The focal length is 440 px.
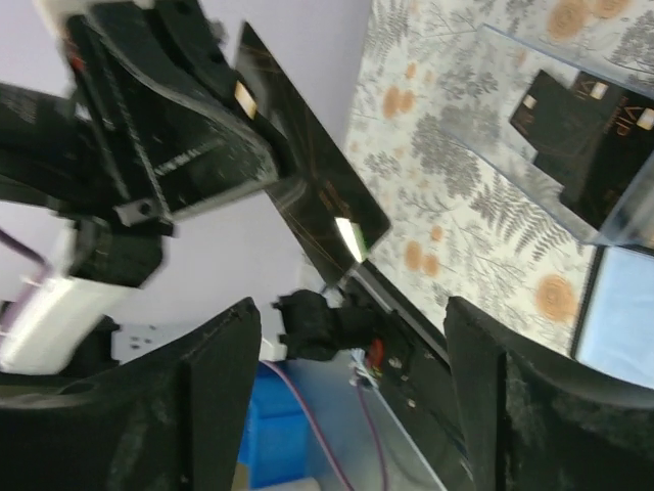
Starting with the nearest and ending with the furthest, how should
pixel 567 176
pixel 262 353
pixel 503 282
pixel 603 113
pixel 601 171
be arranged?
pixel 601 171
pixel 603 113
pixel 567 176
pixel 503 282
pixel 262 353

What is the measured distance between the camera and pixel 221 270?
0.873 m

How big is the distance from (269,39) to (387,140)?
27.3 centimetres

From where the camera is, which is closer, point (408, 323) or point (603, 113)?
point (603, 113)

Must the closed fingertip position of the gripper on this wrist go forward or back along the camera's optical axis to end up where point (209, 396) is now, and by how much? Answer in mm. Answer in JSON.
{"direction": "back", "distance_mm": 48}

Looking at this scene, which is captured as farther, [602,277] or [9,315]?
[9,315]

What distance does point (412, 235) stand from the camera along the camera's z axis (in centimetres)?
56.5

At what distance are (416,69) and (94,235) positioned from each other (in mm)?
428

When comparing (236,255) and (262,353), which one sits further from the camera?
(236,255)

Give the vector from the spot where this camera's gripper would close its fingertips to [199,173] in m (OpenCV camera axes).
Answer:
(-0.065, -0.052, 0.051)

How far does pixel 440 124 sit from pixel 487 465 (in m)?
0.467

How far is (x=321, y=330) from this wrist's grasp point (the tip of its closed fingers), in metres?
0.425

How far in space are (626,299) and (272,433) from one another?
0.707 metres

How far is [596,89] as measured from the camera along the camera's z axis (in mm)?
329

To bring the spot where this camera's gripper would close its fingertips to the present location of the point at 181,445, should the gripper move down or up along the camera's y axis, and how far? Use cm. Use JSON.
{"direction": "down", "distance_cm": 1.8}

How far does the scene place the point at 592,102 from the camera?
13.06 inches

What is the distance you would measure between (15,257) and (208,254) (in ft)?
0.977

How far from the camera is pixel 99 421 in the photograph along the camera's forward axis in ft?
0.195

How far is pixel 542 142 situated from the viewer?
377 millimetres

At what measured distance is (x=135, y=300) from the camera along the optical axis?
83.3 cm

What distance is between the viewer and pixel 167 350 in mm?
102

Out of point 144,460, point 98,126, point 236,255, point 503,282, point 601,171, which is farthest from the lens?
point 236,255

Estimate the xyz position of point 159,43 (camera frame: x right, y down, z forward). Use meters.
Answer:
(-0.076, -0.092, 0.205)

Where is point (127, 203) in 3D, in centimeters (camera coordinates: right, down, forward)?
(-9.5, -2.0, 21.6)

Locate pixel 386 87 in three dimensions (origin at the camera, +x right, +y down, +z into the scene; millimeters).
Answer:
(86, -225, 627)

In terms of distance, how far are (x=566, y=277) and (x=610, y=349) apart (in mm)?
67

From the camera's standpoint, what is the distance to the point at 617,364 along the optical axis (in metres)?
0.309
